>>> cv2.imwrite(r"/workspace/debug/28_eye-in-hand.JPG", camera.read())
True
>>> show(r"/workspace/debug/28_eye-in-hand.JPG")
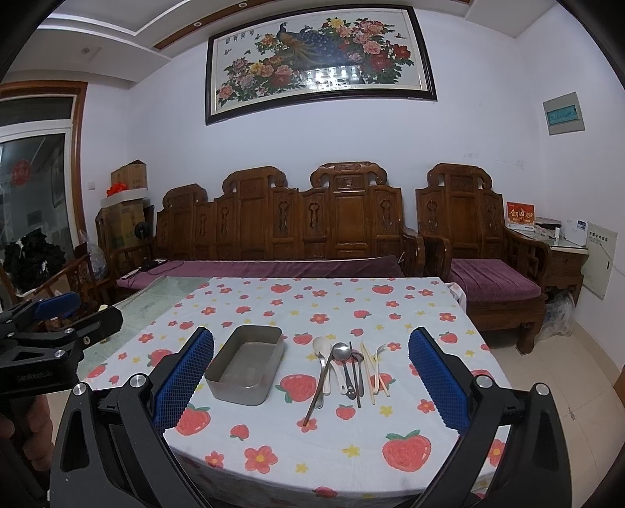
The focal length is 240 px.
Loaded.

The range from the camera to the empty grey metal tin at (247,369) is forty-nine centimetres.
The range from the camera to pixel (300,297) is eighty-three centimetres.
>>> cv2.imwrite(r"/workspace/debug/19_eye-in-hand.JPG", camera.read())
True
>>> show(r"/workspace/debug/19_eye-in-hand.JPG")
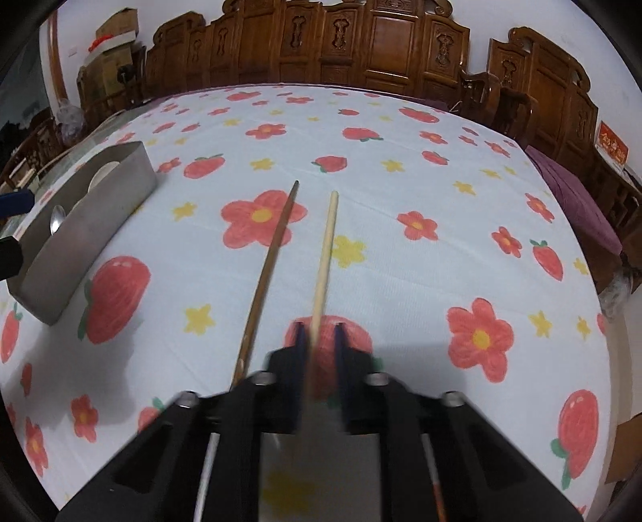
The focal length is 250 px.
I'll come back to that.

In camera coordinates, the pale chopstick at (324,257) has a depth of sixteen centimetres.
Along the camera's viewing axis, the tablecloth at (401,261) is sixteen centimetres out.
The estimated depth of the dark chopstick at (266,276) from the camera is fifteen centimetres.
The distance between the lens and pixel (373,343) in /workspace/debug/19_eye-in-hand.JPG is thirteen centimetres.
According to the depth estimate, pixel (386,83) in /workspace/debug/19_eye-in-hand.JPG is eighty-five centimetres from the camera.
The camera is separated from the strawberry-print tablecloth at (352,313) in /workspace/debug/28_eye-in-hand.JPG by seventy-one centimetres.
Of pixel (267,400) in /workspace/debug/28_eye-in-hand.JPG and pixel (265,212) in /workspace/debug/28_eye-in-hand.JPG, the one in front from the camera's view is pixel (267,400) in /workspace/debug/28_eye-in-hand.JPG.
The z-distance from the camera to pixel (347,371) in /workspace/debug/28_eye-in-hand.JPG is forty-seven centimetres.
